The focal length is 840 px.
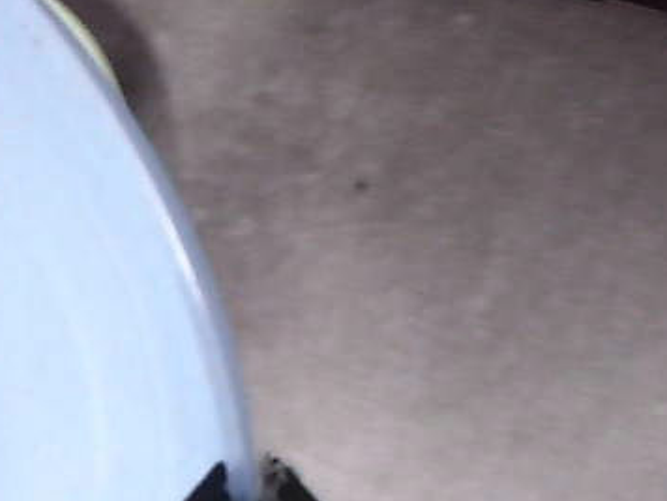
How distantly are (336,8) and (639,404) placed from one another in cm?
20.3

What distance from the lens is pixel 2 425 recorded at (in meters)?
0.162

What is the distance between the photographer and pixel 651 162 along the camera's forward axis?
13.24 inches

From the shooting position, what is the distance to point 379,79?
0.365m

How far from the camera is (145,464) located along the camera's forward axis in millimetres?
147

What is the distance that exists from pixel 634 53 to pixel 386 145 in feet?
0.322

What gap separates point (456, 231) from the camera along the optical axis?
0.354 meters

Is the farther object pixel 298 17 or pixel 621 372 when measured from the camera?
pixel 298 17

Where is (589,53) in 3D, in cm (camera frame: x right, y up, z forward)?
(9.7, 7.5, 34.4)

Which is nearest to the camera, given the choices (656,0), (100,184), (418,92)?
(100,184)

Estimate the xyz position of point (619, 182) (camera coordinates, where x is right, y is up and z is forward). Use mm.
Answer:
(108, 25, 338)

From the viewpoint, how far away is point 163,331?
14.0 centimetres

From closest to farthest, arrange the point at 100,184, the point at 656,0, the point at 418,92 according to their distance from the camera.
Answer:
the point at 100,184
the point at 656,0
the point at 418,92

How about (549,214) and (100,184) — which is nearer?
(100,184)

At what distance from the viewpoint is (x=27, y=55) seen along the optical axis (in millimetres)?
136

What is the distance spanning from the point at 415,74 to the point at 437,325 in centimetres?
10.4

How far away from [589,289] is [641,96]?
0.246ft

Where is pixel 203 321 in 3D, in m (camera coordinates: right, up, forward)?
(-0.019, -0.010, 0.120)

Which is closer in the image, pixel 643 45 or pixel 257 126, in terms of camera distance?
pixel 643 45

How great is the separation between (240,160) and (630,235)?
0.164 m

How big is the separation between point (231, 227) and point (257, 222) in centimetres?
1.3

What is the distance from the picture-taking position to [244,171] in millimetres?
380

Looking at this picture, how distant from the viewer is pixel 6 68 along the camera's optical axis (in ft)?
0.455
